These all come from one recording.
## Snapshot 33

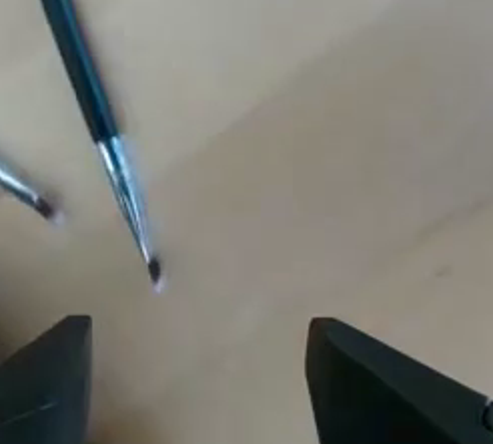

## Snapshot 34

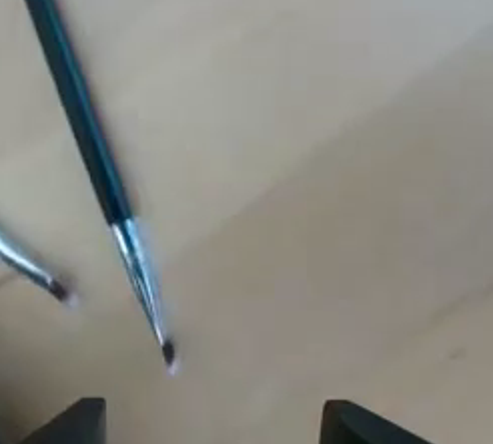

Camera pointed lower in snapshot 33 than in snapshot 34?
yes
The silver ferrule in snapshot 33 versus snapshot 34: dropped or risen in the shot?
risen
